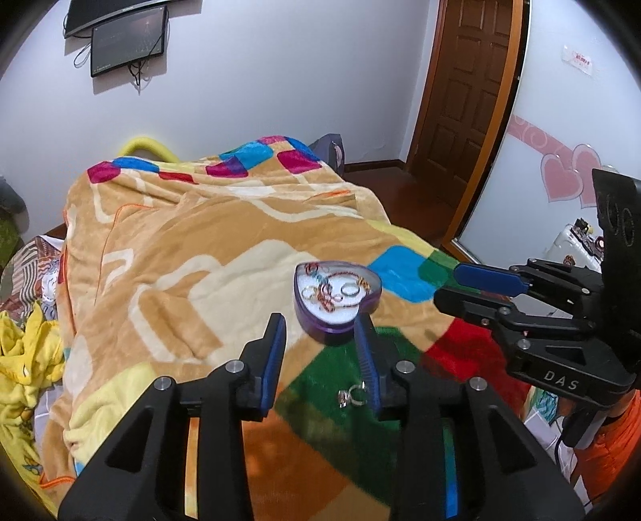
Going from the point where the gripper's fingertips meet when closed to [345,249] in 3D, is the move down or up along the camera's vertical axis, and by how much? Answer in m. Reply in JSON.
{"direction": "up", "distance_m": 0.047}

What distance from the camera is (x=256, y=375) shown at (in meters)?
0.076

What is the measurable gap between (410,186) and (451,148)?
1.618ft

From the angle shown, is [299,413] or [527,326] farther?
[299,413]

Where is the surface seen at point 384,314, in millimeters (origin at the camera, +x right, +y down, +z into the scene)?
(75, 65, 277)

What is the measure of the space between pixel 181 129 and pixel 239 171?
0.764 metres

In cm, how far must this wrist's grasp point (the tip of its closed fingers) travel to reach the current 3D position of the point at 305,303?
13.0

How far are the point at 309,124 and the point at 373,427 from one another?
164.9cm

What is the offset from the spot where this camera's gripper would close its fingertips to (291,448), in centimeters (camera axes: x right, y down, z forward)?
(-2.2, 11.0, 1.6)

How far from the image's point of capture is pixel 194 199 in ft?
1.341

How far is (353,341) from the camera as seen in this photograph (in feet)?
0.809

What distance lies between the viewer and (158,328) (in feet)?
0.725

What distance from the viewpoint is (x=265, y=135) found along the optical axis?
1.352 metres

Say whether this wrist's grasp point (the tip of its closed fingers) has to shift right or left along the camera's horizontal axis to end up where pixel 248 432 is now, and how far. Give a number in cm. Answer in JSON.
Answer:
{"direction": "left", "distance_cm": 5.5}

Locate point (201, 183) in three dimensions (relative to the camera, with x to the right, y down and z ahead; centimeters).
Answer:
(-31.8, -20.0, 58.3)

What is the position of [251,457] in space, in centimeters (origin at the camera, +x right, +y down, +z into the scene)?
(-5.0, 14.4, 13.0)

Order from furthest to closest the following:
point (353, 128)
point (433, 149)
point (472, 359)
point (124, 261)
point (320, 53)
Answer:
1. point (433, 149)
2. point (353, 128)
3. point (320, 53)
4. point (124, 261)
5. point (472, 359)

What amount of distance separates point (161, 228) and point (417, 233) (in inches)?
55.89

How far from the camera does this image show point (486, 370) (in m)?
0.214

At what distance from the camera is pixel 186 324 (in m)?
0.237

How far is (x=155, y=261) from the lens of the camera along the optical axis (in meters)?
0.290

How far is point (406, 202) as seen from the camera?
1.713 m

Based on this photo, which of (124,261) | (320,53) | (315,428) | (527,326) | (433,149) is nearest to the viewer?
(527,326)

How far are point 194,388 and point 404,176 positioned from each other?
231.2cm

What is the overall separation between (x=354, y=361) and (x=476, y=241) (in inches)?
48.36

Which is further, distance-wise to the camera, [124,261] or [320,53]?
[320,53]
